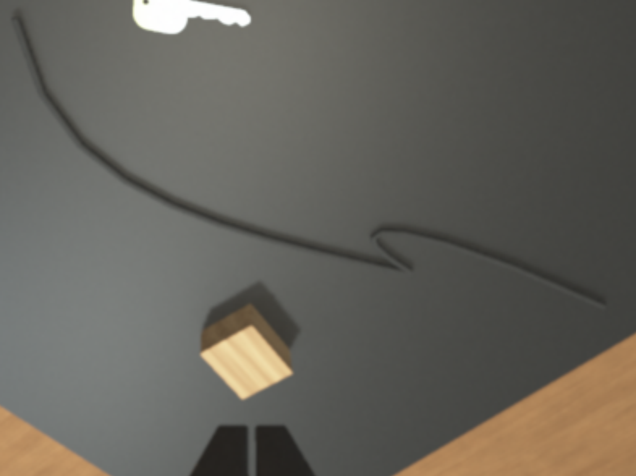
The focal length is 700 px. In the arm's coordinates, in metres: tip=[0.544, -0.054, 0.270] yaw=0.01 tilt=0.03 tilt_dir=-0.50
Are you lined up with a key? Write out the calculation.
Key: pixel (175, 5)
Going straight down, the gripper lands at: (232, 1)
Error right in the image ≈ -0.026 m
Error up in the image ≈ -0.002 m
Image right, in the arm's axes = (cos(yaw), sin(yaw)) = (cos(0.01), sin(0.01)) = (1.000, 0.010)
Image up, in the arm's axes = (-sin(yaw), cos(yaw)) = (-0.010, 1.000)
Move = error right * image right + error up * image up = -0.026 * (1.000, 0.010) + (-0.002) * (-0.010, 1.000) = (-0.026, -0.002) m
Goal = tip + move = (0.544, -0.054) + (-0.026, -0.002) = (0.518, -0.056) m
Distance to move = sqrt((-0.026)^2 + (-0.002)^2) = 0.026 m
Lined up (within 0.02 m)? 0.026 >= 0.02, so no
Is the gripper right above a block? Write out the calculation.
Block: pixel (245, 352)
Going straight down, the gripper lands at: (232, 1)
Error right in the image ≈ 0.004 m
Error up in the image ≈ -0.194 m
Image right, in the arm's axes = (cos(yaw), sin(yaw)) = (cos(0.01), sin(0.01)) = (1.000, 0.010)
Image up, in the arm's axes = (-sin(yaw), cos(yaw)) = (-0.010, 1.000)
Move = error right * image right + error up * image up = 0.004 * (1.000, 0.010) + (-0.194) * (-0.010, 1.000) = (0.006, -0.194) m
Goal = tip + move = (0.544, -0.054) + (0.006, -0.194) = (0.550, -0.248) m
Distance to move = sqrt(0.006^2 + (-0.194)^2) = 0.194 m
Lined up (within 0.02 m)? 0.194 >= 0.02, so no
